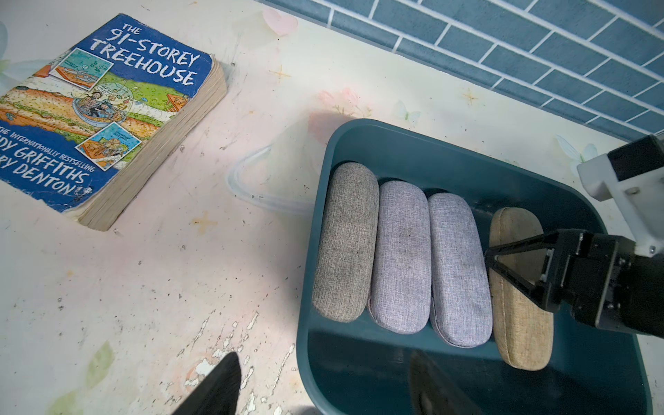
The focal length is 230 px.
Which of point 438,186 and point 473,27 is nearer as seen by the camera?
point 438,186

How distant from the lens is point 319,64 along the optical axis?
0.343m

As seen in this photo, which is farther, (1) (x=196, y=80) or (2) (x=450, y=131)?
(2) (x=450, y=131)

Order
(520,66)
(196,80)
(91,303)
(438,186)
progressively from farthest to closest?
1. (520,66)
2. (438,186)
3. (196,80)
4. (91,303)

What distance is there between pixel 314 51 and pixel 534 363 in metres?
0.437

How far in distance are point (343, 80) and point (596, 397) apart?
0.458 meters

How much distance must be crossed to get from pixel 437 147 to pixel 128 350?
342mm

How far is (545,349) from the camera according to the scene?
21.7cm

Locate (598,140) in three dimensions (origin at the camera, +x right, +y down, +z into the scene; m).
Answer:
(0.545, -0.149, 0.465)

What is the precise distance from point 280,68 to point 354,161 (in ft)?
0.558

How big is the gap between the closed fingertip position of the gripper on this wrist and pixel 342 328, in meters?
0.156

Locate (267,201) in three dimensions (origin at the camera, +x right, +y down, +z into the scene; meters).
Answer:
(-0.066, -0.018, 0.262)

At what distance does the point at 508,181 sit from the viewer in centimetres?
27.6

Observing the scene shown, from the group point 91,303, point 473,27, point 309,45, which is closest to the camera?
point 91,303

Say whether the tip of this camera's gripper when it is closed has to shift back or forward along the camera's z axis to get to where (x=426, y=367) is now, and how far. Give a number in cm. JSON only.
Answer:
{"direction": "back", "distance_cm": 1.7}

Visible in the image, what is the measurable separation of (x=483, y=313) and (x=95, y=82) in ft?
1.446

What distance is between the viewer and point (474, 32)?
38.3 centimetres

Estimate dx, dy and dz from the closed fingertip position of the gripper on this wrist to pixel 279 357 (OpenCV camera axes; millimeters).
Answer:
(-44, 73, 126)

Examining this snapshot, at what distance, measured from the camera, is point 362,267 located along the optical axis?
0.744ft

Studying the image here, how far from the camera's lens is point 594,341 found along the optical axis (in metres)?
0.253

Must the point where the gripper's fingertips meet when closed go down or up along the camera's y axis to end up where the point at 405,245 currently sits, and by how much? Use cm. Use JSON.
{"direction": "up", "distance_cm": 2.5}

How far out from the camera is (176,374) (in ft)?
0.654

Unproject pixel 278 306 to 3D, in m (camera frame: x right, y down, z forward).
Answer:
(-0.047, 0.082, 0.234)

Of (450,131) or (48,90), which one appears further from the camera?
(450,131)

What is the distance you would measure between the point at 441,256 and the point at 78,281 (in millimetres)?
340

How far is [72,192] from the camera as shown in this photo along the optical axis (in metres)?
0.187

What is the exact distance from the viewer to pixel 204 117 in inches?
10.78
